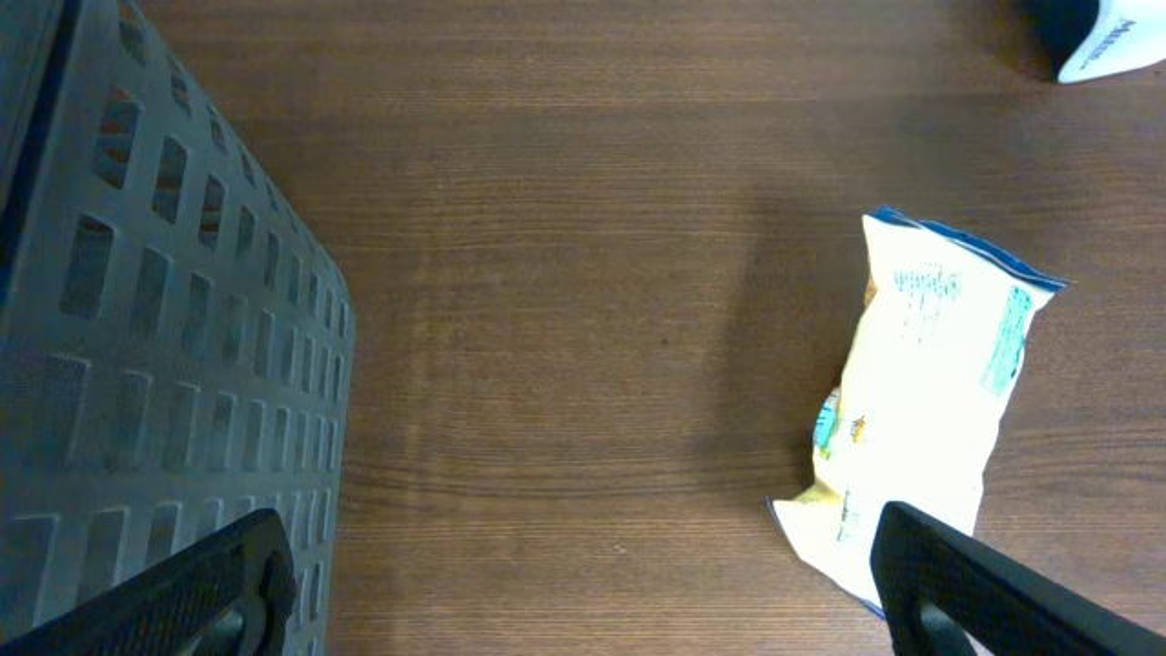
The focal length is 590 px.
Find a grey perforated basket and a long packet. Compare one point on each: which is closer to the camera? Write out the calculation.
Grey perforated basket: pixel (179, 325), depth ≈ 18.4 cm
Long packet: pixel (913, 410), depth ≈ 31.2 cm
Depths: 18.4 < 31.2
Closer: grey perforated basket
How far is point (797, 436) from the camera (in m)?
0.365
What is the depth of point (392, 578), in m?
0.353
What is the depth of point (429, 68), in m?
0.441
